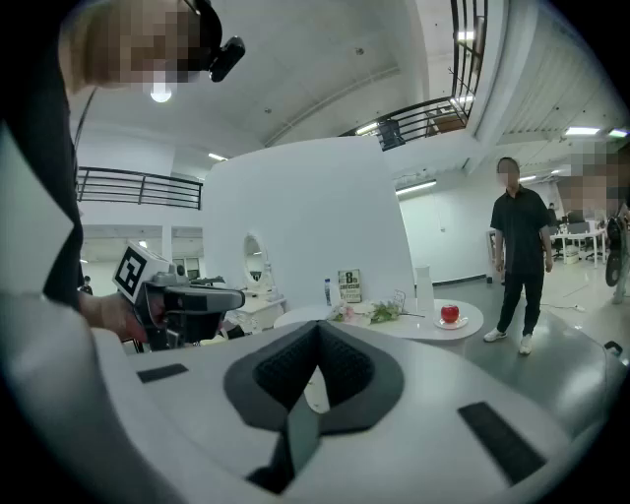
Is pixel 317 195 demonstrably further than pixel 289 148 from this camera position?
No

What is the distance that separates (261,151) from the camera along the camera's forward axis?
72.29 inches

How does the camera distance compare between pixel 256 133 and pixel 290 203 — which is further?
pixel 256 133

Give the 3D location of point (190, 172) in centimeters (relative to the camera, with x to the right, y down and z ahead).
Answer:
(-398.1, -231.9, 349.6)

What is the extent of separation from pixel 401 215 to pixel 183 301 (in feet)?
3.872

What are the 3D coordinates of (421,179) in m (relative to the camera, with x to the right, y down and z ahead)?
(2.498, -1.599, 2.917)

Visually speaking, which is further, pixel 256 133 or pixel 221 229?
pixel 256 133

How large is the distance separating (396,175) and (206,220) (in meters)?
4.140

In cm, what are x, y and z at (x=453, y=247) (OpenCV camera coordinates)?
(320.9, 2.6, 275.2)

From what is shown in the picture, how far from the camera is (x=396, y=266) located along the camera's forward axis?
3.277 feet

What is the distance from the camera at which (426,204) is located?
3.086 m

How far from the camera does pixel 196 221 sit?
9.816 feet

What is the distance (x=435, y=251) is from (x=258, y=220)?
150.98 inches

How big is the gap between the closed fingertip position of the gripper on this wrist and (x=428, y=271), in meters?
0.827

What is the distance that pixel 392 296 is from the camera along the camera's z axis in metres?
1.006

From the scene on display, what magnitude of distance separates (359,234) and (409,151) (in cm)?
235.1

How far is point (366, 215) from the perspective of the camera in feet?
3.645

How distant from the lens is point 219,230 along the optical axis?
245.3 cm

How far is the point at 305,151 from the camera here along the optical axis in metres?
1.422

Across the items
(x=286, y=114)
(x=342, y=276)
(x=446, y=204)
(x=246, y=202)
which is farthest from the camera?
(x=286, y=114)

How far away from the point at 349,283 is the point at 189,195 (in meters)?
4.246

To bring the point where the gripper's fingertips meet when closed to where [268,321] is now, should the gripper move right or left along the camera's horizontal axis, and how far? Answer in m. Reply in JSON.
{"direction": "left", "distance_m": 0.489}

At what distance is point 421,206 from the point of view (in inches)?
124.28

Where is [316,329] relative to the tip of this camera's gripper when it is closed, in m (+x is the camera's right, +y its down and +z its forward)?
(0.006, 0.007, -0.009)

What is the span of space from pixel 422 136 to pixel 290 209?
9.814 ft

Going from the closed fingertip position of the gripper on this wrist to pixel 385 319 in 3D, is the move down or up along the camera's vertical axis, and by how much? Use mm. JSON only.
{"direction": "down", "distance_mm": 315}

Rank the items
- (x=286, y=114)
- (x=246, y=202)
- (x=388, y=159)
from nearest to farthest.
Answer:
1. (x=246, y=202)
2. (x=388, y=159)
3. (x=286, y=114)
